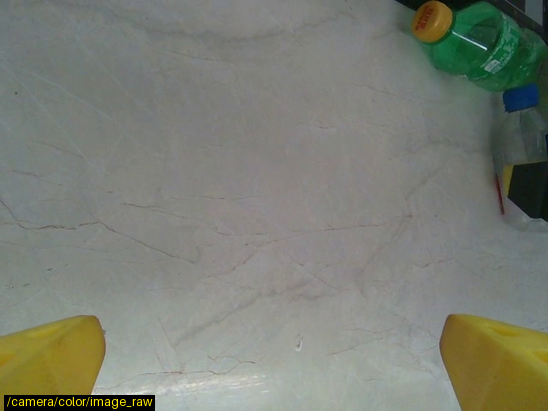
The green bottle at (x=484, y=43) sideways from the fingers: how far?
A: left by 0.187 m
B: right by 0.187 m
B
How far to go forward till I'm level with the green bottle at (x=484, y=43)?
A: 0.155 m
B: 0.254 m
B
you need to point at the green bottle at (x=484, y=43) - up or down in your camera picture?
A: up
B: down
A
